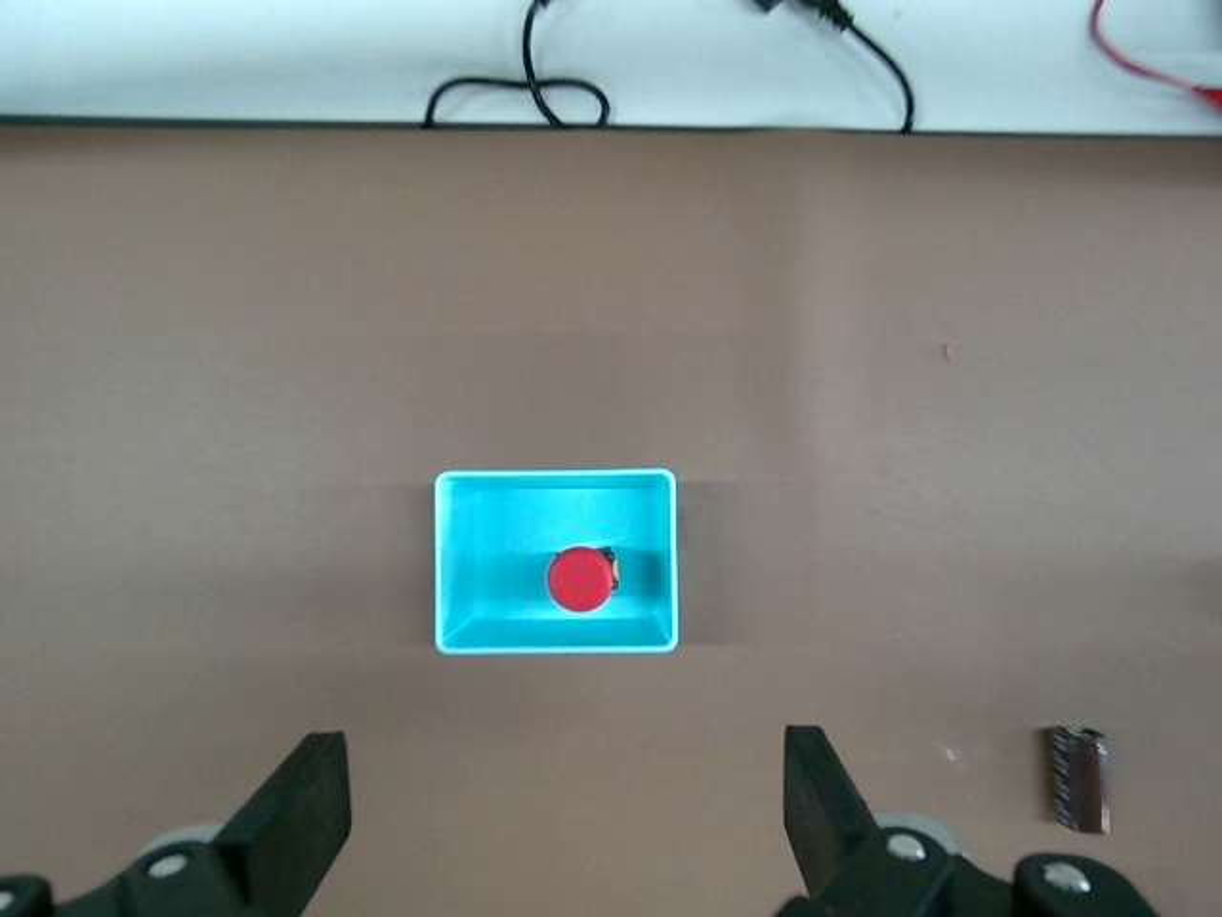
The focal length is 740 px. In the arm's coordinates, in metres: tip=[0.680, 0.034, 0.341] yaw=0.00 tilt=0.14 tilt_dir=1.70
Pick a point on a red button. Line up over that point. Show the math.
Red button: pixel (583, 572)
Going straight down, the gripper lands at: (609, 596)
Gap right in the image ~ -0.015 m
Gap up in the image ~ 0.014 m
Image right, in the arm's axes = (cos(yaw), sin(yaw)) = (cos(0.00), sin(0.00)) = (1.000, 0.000)
Image up, in the arm's axes = (-sin(yaw), cos(yaw)) = (0.000, 1.000)
Move = gap right * image right + gap up * image up = -0.015 * (1.000, 0.000) + 0.014 * (0.000, 1.000) = (-0.015, 0.014) m
New position = tip + move = (0.680, 0.034) + (-0.015, 0.014) = (0.665, 0.048) m
Length of the move = sqrt((-0.015)**2 + 0.014**2) = 0.021 m
Already lined up (within 0.02 m)? 0.021 >= 0.02, so no
